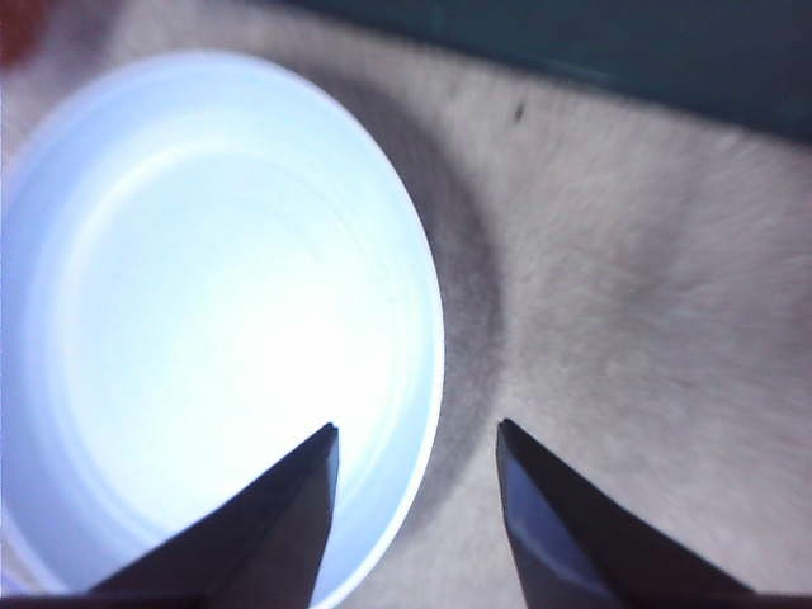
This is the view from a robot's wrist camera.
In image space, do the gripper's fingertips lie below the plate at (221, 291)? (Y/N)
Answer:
Y
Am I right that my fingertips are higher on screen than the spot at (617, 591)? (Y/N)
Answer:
Y
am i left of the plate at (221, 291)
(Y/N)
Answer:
N
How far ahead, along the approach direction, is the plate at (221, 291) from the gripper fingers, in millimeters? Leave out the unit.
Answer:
102
